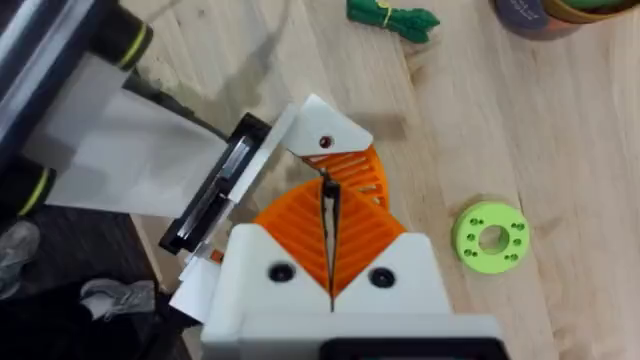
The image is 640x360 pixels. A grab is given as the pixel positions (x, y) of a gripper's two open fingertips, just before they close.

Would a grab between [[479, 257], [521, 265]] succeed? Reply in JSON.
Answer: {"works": false, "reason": "finger_hits_object"}

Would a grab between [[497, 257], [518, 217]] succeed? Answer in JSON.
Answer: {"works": false, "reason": "too_narrow"}

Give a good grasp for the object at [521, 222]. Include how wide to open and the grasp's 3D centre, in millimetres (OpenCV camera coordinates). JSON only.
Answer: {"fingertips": [[459, 270], [485, 235]], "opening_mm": 54, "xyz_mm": [183, 97, 452]}

